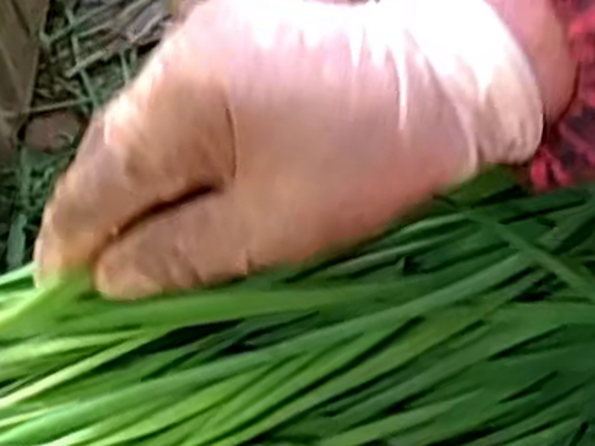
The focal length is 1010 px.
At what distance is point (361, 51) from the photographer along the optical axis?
27.7 centimetres

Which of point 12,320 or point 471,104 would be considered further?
point 12,320

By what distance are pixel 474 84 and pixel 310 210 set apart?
0.055 m

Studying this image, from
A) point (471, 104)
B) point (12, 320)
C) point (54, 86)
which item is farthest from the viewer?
point (54, 86)

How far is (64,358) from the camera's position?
0.298 meters

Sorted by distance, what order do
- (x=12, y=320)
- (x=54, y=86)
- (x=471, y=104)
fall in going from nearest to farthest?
(x=471, y=104)
(x=12, y=320)
(x=54, y=86)

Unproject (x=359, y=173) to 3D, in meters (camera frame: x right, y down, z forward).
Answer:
(0.017, -0.014, 0.273)

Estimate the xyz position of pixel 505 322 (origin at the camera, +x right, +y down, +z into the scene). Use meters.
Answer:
(0.068, 0.032, 0.331)

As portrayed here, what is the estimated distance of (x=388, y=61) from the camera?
27.5 centimetres

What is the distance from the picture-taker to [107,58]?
96.0 cm

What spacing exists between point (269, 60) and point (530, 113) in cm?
7.2

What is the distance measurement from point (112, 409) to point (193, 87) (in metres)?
0.100

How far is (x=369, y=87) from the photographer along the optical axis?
26.9 centimetres

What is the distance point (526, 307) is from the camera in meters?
0.332

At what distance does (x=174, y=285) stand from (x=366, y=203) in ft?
0.214

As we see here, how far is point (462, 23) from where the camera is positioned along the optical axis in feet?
0.899

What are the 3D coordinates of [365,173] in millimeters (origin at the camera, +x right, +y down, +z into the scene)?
(18, -14, 273)

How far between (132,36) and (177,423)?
2.369ft

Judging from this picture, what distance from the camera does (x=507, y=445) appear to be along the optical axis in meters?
0.344

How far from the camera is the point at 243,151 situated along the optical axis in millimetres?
271

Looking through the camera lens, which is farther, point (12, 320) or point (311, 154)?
point (12, 320)
